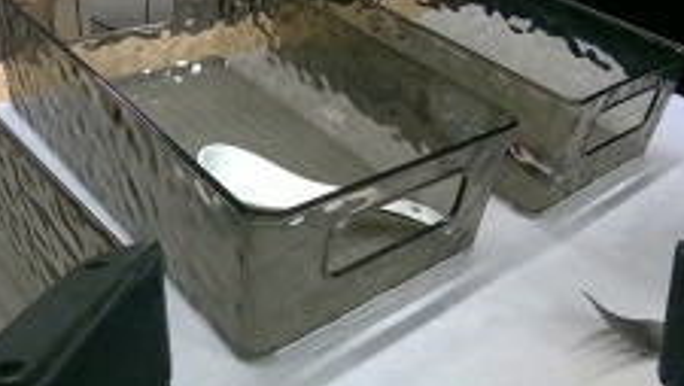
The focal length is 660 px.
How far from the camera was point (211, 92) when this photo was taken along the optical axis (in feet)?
1.498

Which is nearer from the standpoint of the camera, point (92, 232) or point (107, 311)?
point (107, 311)

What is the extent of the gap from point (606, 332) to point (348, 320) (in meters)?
0.127

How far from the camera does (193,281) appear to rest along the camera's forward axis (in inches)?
11.07

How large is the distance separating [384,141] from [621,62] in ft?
0.654

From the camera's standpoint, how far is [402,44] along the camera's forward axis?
414 mm

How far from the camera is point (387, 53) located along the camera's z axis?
369mm

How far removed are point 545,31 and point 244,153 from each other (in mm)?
275

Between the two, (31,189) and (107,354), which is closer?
(107,354)

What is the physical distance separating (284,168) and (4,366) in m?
0.327

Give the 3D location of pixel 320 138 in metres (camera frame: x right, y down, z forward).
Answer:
(-0.013, -0.034, 0.425)

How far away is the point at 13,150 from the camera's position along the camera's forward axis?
0.248 metres

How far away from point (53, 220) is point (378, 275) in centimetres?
13.5

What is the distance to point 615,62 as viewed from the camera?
47.0 centimetres

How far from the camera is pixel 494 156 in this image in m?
0.309

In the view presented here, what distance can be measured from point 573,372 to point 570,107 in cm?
13.7

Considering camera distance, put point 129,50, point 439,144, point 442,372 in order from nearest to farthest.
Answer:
1. point 442,372
2. point 439,144
3. point 129,50

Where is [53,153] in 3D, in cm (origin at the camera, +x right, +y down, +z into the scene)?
(-16.0, -2.2, 37.4)

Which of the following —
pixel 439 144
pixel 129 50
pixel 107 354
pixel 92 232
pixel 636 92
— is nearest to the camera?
pixel 107 354

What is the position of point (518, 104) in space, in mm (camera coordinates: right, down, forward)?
(97, -48, 364)

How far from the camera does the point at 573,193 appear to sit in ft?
1.336

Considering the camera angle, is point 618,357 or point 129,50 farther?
point 129,50

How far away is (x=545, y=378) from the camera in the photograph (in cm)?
28.3
